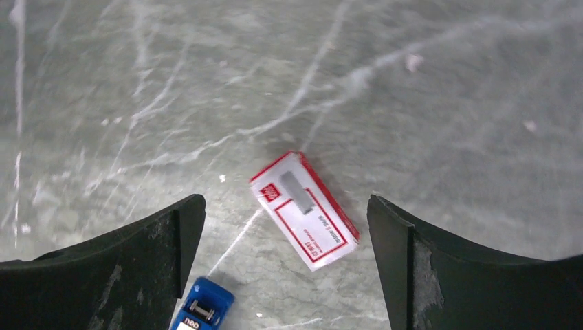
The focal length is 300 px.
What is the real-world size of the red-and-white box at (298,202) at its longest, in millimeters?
73
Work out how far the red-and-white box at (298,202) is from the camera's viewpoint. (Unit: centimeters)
18.6
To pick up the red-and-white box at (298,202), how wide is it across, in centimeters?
3.9
